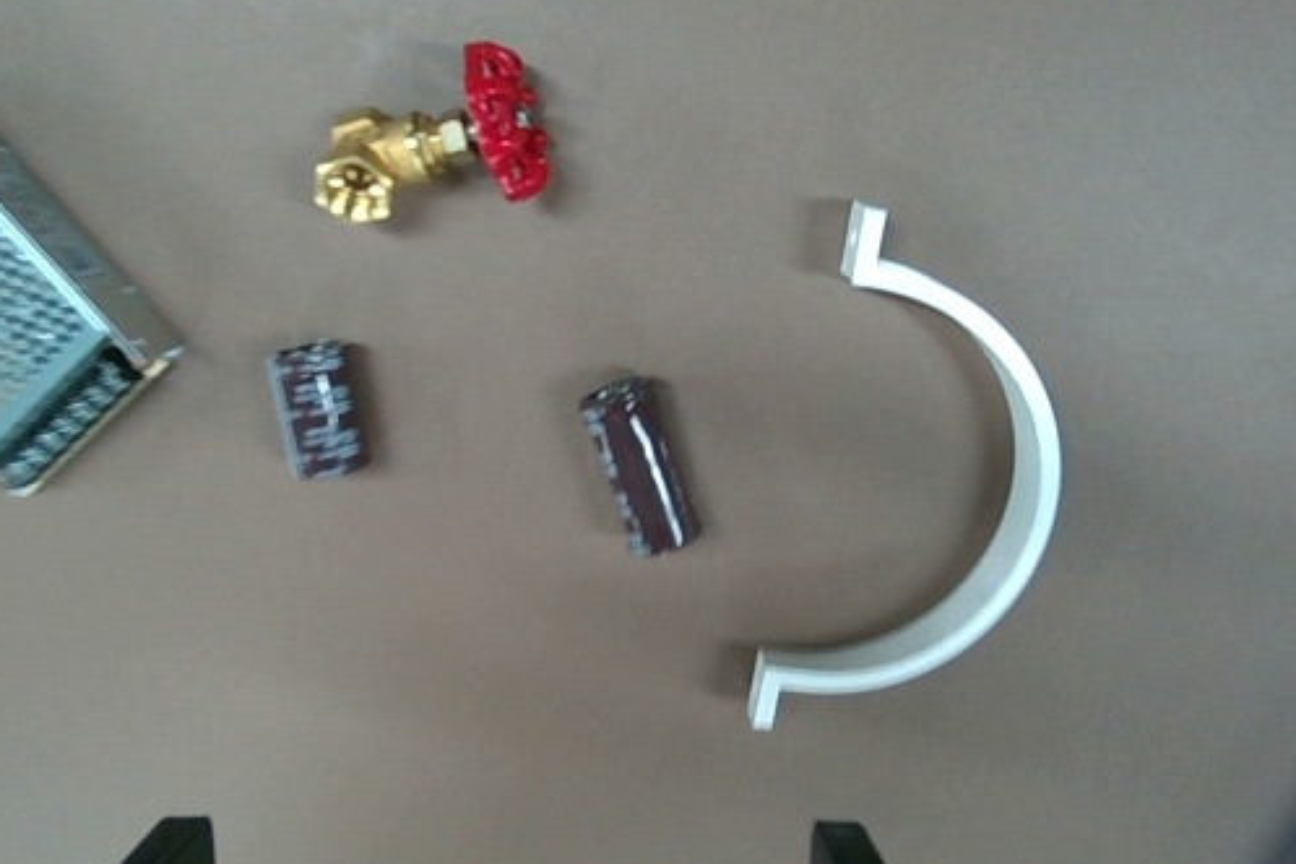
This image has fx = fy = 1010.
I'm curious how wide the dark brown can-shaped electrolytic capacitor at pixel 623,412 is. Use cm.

2.5 cm.

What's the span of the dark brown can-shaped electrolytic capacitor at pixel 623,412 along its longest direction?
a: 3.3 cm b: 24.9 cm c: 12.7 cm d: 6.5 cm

d

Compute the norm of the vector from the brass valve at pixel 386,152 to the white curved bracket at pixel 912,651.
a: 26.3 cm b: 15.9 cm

a

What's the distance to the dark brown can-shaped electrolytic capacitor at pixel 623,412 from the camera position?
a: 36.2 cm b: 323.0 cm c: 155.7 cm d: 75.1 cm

a

